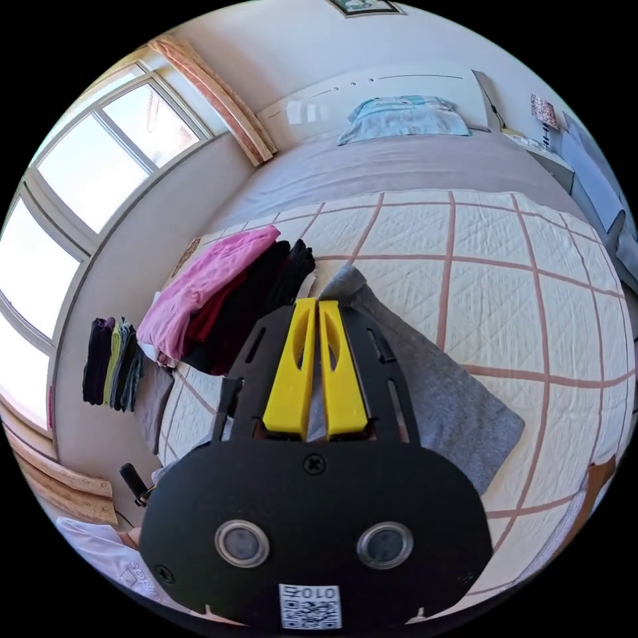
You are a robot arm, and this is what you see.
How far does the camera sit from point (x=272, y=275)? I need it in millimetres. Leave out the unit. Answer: 349
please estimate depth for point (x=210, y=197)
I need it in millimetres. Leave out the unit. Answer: 1287
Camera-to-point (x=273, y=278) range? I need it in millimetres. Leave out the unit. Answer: 351
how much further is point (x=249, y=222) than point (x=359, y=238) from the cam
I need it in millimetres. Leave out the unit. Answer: 371
